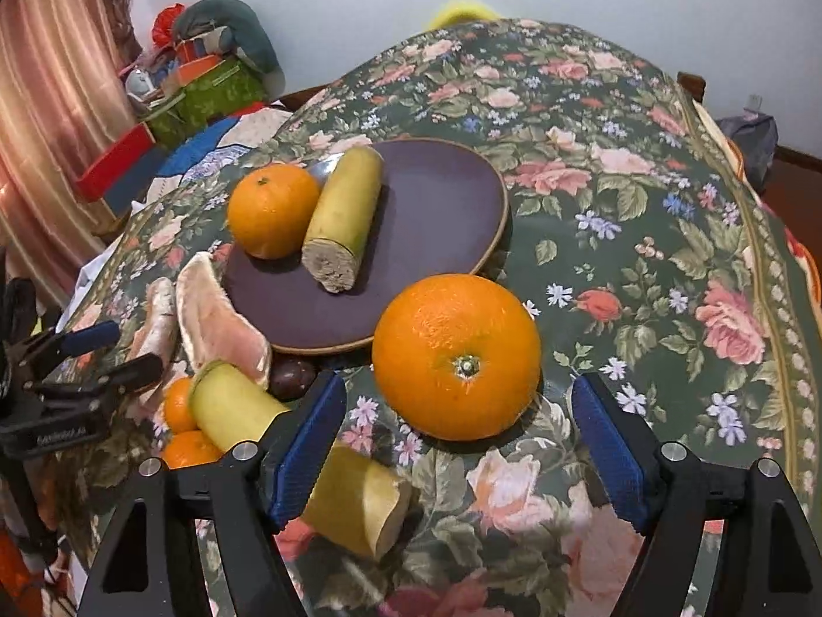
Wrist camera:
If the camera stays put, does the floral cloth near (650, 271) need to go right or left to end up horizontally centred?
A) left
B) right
A

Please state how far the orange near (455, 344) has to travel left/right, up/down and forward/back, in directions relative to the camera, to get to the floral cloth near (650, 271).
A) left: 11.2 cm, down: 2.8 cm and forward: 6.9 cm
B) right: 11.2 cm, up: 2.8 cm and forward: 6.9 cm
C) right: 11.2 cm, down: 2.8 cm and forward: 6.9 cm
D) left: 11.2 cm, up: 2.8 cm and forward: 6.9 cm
B

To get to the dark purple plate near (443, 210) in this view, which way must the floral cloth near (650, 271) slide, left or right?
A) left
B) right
A

